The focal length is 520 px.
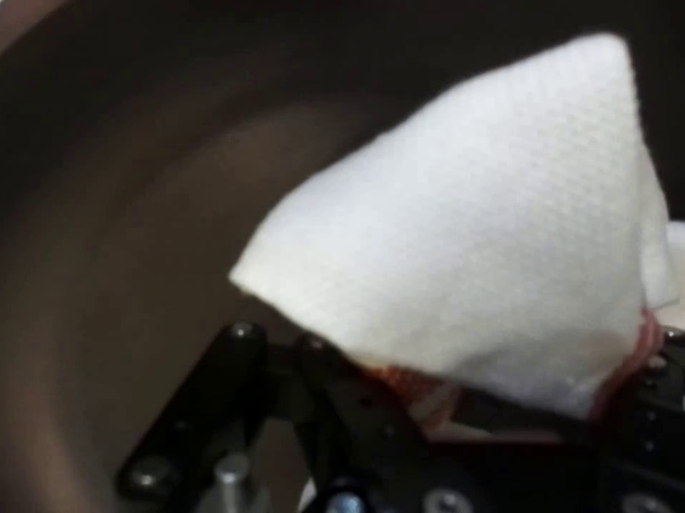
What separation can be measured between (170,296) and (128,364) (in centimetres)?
3.3

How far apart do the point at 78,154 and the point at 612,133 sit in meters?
0.144

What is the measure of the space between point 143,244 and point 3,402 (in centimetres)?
7.2

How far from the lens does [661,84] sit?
15.7cm

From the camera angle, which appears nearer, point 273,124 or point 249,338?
point 249,338

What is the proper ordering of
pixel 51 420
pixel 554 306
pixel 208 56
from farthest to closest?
pixel 51 420 → pixel 208 56 → pixel 554 306

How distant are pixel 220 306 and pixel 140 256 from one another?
0.107ft

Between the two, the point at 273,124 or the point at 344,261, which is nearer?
the point at 344,261

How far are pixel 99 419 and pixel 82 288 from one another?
0.052m

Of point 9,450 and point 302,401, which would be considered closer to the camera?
point 302,401

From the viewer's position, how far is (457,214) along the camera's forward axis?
0.115 m

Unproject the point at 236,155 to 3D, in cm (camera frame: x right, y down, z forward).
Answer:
(-3.4, -3.3, 16.7)

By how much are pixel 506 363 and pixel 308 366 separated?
0.045 m

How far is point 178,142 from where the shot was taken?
0.537 ft

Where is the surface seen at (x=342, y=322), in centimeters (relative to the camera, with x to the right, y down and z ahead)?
(0.0, 1.5, 12.1)

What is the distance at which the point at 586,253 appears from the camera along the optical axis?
114 millimetres

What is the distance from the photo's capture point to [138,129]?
159 millimetres

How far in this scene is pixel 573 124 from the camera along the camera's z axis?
0.110 meters

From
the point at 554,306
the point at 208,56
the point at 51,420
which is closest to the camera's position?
the point at 554,306

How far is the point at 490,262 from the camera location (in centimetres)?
11.6

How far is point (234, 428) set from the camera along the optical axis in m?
0.107

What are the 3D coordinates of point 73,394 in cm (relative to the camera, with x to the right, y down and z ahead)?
(-9.8, 5.1, 18.5)

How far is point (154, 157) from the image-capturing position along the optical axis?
0.165 meters
